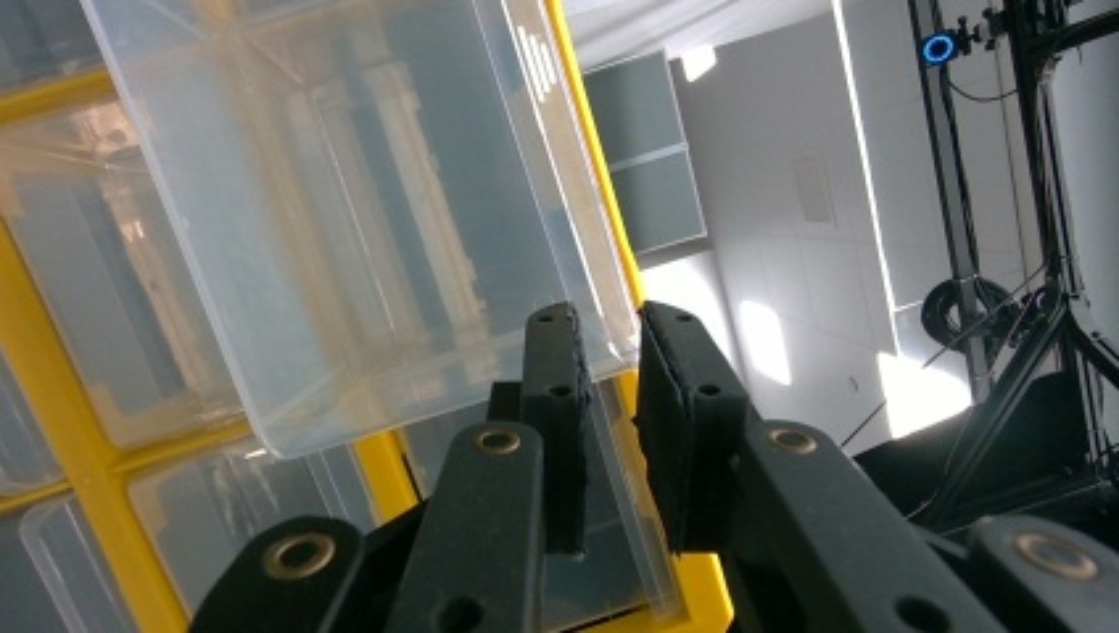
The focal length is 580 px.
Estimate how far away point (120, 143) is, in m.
0.187
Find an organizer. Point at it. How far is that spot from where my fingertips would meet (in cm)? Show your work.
Where the fingertips would meet: at (603, 349), depth ~ 11.2 cm
Organizer: at (80, 201), depth ~ 18.9 cm
Ahead = object depth - fingertip depth = 18.9 - 11.2 = 7.7 cm
Right of the fingertips ~ -16.7 cm
Down from the fingertips ~ -4.4 cm
Total distance = sqrt(ahead**2 + right**2 + down**2) = sqrt(7.7**2 + (-16.7)**2 + (-4.4)**2) = 18.9 cm
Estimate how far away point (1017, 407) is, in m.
1.313
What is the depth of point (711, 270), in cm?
343.3
